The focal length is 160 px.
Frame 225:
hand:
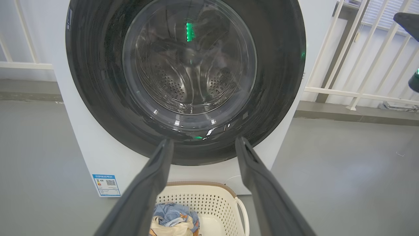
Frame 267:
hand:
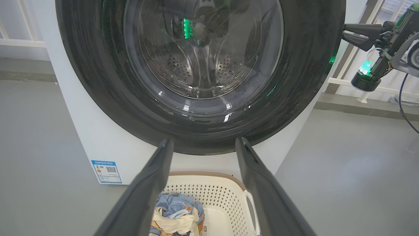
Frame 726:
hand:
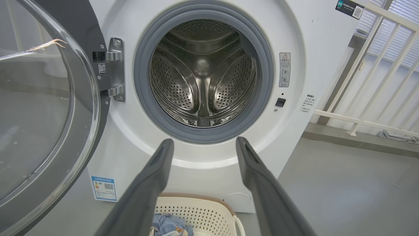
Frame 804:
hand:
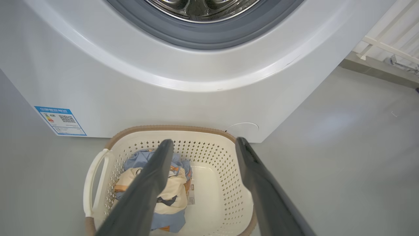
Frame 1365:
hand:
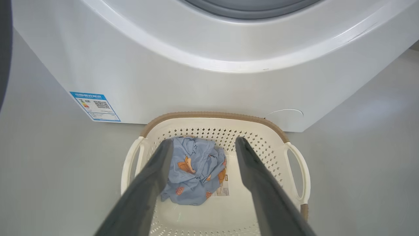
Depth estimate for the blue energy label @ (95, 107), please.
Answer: Approx. 32.9 cm.
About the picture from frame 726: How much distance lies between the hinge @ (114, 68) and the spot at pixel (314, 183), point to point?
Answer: Approx. 96.5 cm.
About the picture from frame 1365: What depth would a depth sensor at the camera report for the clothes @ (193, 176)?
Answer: Approx. 32.7 cm.
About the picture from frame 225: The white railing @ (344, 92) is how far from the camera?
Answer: Approx. 119.3 cm.
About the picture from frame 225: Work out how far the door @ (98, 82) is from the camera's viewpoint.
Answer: Approx. 31.2 cm.
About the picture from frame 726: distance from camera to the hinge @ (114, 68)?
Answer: Approx. 31.6 cm.
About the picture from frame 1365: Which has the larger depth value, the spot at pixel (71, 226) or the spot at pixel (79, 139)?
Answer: The spot at pixel (79, 139).
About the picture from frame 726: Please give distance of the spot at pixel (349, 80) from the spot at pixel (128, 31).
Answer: Approx. 141.4 cm.
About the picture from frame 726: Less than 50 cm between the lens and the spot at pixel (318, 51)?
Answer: Yes.
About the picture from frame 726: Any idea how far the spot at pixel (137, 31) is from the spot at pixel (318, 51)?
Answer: Approx. 36.4 cm.
